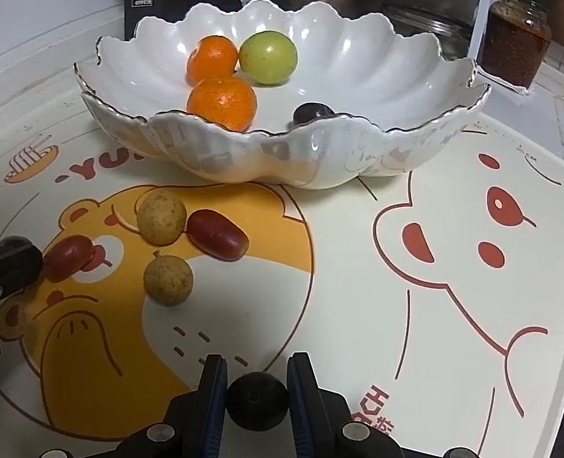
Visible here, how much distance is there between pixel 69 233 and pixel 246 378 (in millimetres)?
142

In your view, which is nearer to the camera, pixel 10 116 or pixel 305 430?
pixel 305 430

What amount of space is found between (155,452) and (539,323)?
0.639 ft

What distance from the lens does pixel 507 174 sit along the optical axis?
0.25m

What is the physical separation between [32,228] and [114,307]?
9.3 centimetres

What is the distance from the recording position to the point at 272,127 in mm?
247

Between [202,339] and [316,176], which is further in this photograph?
[316,176]

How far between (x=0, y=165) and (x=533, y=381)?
40.2 centimetres

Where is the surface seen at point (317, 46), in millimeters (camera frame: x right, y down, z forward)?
(38, -185, 327)

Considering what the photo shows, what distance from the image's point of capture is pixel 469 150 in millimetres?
267

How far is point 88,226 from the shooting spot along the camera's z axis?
18.7 cm

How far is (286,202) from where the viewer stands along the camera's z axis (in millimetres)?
205

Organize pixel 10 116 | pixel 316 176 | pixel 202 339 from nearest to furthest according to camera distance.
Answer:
pixel 202 339 < pixel 316 176 < pixel 10 116

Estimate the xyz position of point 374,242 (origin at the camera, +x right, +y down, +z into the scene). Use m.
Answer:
(0.050, 0.007, 0.188)

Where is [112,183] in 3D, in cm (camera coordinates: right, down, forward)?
(-11.0, -3.2, 21.4)

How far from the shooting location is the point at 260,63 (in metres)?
0.27

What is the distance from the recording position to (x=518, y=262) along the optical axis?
0.606ft

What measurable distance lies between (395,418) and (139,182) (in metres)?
0.20

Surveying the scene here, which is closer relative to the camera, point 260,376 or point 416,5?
point 260,376

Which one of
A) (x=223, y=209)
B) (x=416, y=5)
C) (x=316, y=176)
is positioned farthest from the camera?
(x=416, y=5)

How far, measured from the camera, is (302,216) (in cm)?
19.8

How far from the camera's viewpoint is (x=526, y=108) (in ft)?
1.24

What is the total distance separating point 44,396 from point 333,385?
0.12 metres
